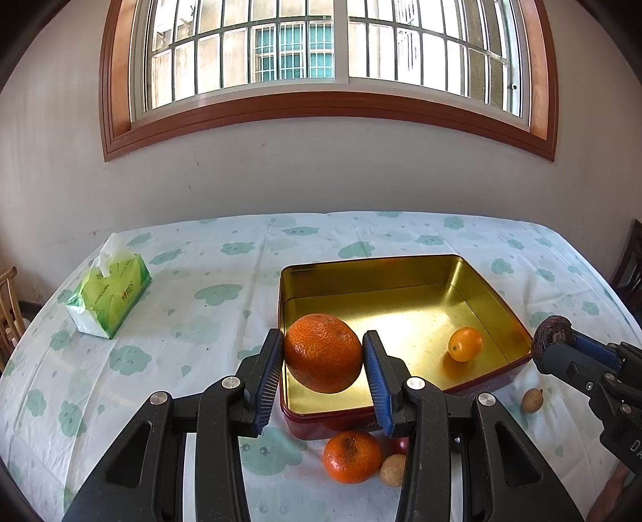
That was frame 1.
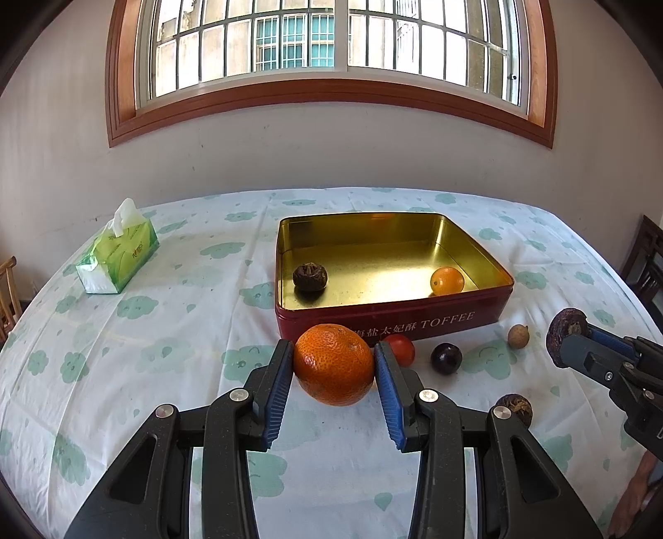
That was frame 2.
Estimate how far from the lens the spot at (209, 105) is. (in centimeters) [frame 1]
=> 48.3 cm
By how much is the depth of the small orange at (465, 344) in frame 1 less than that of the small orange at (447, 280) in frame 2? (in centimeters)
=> 5.0 cm
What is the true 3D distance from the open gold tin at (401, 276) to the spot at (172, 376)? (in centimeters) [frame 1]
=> 29.9 cm
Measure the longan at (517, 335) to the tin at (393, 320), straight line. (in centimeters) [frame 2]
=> 13.7 cm
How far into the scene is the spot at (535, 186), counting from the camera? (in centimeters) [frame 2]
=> 68.8 cm
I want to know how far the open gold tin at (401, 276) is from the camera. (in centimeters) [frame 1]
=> 31.4 cm
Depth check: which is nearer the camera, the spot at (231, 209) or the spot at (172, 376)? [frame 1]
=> The spot at (172, 376)
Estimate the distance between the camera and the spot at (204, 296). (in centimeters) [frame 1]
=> 31.6 cm
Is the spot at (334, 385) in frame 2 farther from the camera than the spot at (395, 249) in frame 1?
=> No
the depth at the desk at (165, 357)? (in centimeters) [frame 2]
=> 20.0 cm
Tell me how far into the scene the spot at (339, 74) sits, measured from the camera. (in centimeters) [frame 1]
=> 53.4 cm
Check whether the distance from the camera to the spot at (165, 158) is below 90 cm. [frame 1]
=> Yes
